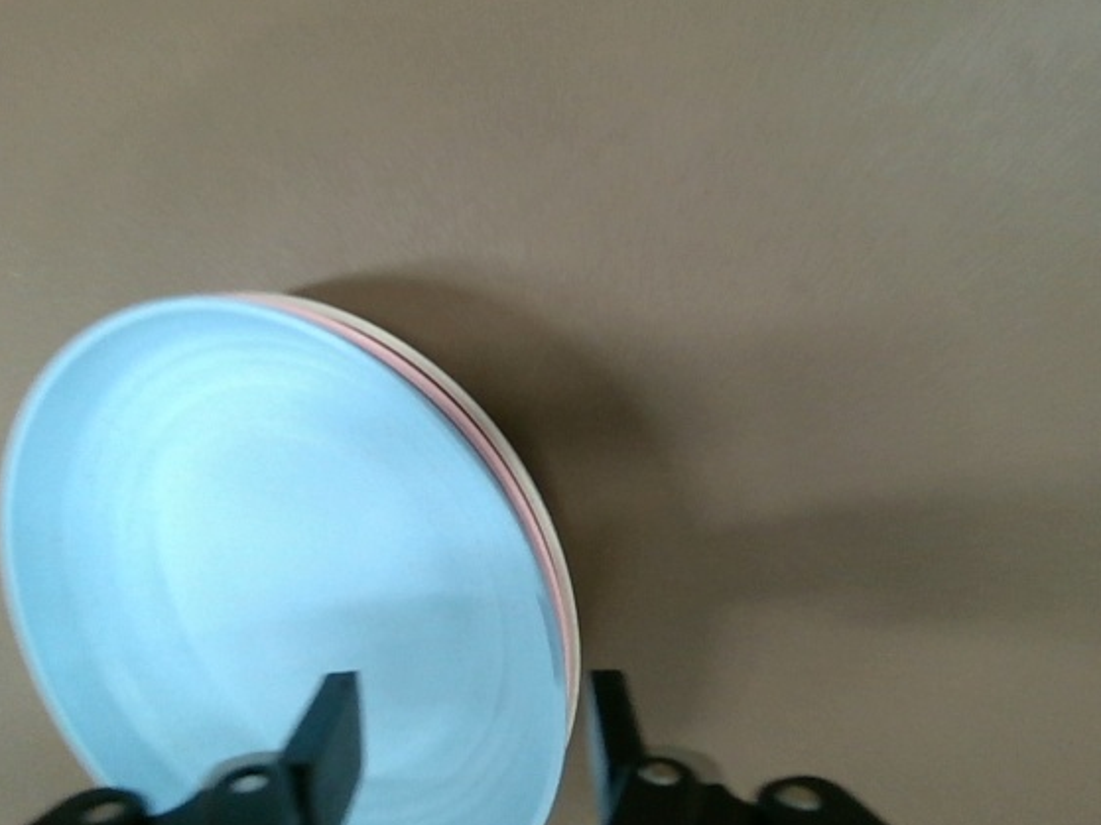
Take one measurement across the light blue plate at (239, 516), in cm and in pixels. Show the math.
Real span ≈ 17.1 cm
Edge pixels: (11, 442), (562, 748)
Span in the image = √((562 − 11)² + (748 − 442)²) = 630 px
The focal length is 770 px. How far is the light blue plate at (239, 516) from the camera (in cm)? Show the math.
Depth = focal length × real span / span in the image = 770 × 17.1 / 630 = 20.9 cm
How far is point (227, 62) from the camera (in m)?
0.225
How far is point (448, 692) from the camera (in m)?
0.218
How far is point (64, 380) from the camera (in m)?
0.200
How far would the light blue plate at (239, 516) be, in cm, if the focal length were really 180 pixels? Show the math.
Depth = focal length × real span / span in the image = 180 × 17.1 / 630 = 4.9 cm
